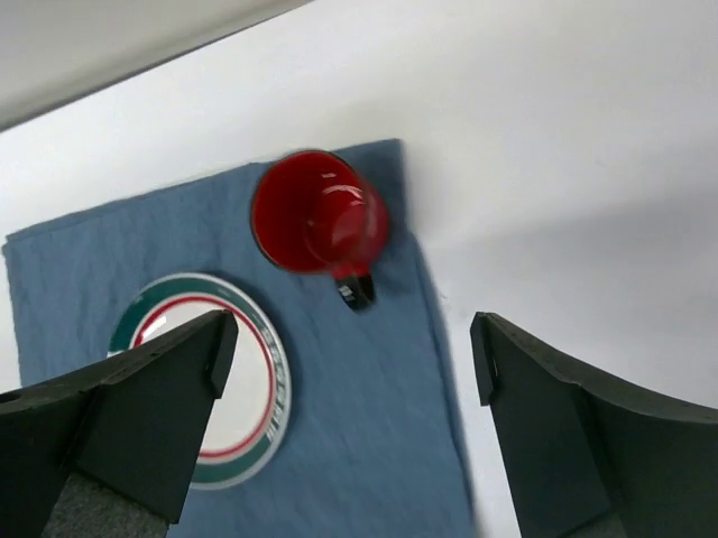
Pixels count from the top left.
I'm checking: point 448,166 further than 0.6 metres from the camera? Write 1 for yes and 0 for no.
0
I'm checking: point 467,369 further than 0.2 metres from the camera? Write 1 for yes and 0 for no.
1
I'm checking: point 60,196 further than 0.2 metres from the camera? Write 1 for yes and 0 for no.
1
